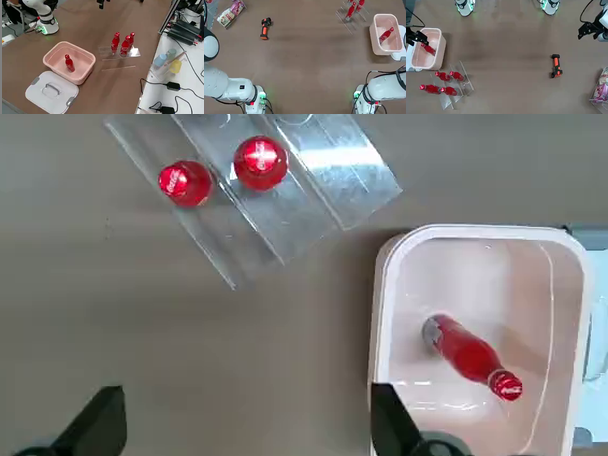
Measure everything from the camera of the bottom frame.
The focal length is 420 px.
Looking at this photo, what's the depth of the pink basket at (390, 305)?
46.3 centimetres
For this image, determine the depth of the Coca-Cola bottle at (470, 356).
49.3 centimetres
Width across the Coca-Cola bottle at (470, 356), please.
5.2 centimetres
